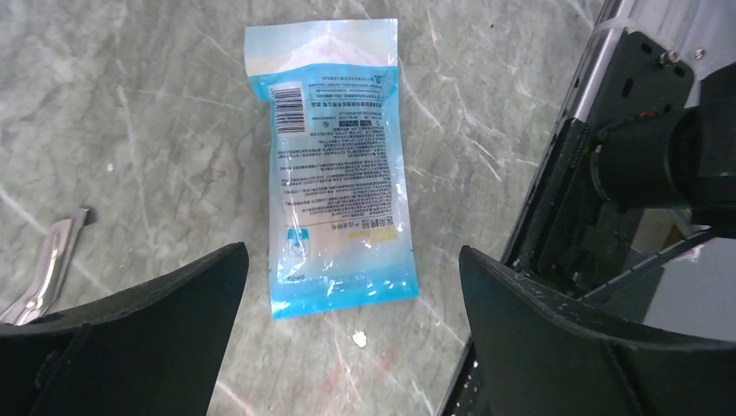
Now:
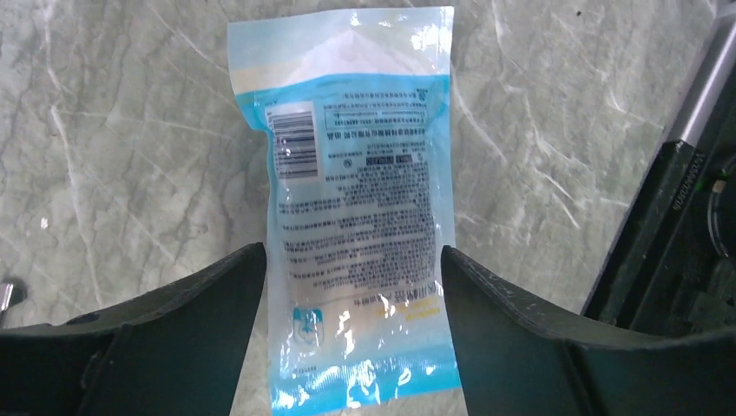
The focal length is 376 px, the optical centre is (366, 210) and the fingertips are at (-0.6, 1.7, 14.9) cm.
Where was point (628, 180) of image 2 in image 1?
[536, 146]
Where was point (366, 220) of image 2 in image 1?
[339, 166]
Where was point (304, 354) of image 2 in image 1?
[295, 265]
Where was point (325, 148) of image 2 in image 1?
[310, 113]
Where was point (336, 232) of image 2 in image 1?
[318, 173]
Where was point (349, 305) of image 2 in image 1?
[328, 228]
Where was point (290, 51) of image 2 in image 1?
[285, 48]
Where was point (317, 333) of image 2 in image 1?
[304, 248]
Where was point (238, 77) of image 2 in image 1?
[250, 64]
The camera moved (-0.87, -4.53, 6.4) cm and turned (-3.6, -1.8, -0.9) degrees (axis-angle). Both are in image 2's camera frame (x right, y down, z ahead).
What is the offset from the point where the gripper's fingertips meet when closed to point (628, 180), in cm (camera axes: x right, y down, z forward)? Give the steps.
Same point in image 1: (536, 146)
Lens distortion: small
With the camera's turn undone = (536, 146) rotated by (3.6, 1.8, 0.9) degrees = (554, 123)
Disparity in x = 554 - 628 = -74 px
Pixels from centre = 554 - 366 = 188 px
Depth = (focal length · move right - pixels from centre · move ahead) / disparity = (376 · (-0.87) - 188 · 6.4) / (-74) = (-327.12 - 1203.2) / (-74) = -1530.32 / (-74) = 20.7 cm
Right of the camera ≈ 14.6 cm
Down from the camera ≈ -1.7 cm
From the fingertips = (right, down, depth) - fingertips = (14.6, -1.7, 20.7) - (-0.6, 1.7, 14.9) = (15.2, -3.4, 5.8) cm
Would the fingertips close on that exact spot? no
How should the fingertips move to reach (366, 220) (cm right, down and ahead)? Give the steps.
Same point in image 1: (339, 166)
Lens distortion: small
With the camera's turn undone = (339, 166) rotated by (3.6, 1.8, 0.9) degrees = (352, 142)
Disparity in y = 142 - 220 = -78 px
Pixels from centre = 142 - 210 = -68 px
Depth = (focal length · move down - pixels from centre · move ahead) / disparity = (376 · (-4.53) - (-68) · 6.4) / (-78) = (-1703.28 - (-435.2)) / (-78) = -1268.08 / (-78) = 16.3 cm
Right of the camera = (x - centre x) · depth / focal length = (366 - 366) · 16.3 / 376 = 0.0 cm
Down from the camera = (y - centre y) · depth / focal length = (220 - 210) · 16.3 / 376 = 0.4 cm
From the fingertips = (right, down, depth) - fingertips = (0.0, 0.4, 16.3) - (-0.6, 1.7, 14.9) = (0.6, -1.3, 1.4) cm
Would the fingertips close on that exact spot? no
